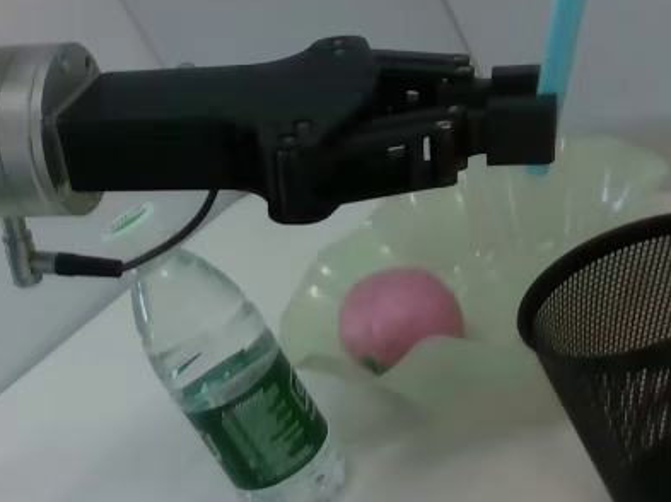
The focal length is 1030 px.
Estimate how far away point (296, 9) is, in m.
0.779
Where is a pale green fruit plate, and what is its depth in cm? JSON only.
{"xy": [540, 233], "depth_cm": 62.0}
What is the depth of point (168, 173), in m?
0.359
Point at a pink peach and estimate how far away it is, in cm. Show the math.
Position in the image: (400, 315)
Edges: (341, 338), (449, 291)
Apparent size = sqrt((449 - 341)^2 + (338 - 291)^2) = 118 px
Actual size: about 6.4 cm
Depth = focal length * actual size / apparent size = 1030 * 6.4 / 118 = 55.9 cm
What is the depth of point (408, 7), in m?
0.680
